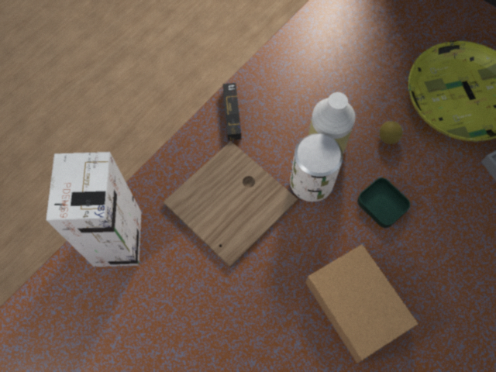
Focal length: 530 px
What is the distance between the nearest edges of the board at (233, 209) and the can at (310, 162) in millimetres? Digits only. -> 5
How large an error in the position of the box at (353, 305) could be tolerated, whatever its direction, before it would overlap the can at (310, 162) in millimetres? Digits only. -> 104
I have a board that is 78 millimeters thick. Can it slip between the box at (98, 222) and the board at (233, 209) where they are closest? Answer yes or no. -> no
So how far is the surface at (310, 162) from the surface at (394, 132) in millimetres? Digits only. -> 194
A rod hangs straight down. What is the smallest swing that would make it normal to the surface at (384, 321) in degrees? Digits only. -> 0
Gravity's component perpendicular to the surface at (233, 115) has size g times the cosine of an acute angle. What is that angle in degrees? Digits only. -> 0
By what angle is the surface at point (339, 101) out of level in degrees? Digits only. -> 0
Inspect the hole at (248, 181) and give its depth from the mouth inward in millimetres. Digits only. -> 8
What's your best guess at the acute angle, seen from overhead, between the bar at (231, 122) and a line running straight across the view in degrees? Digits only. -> 84
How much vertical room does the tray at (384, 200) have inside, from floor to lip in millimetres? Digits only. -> 15
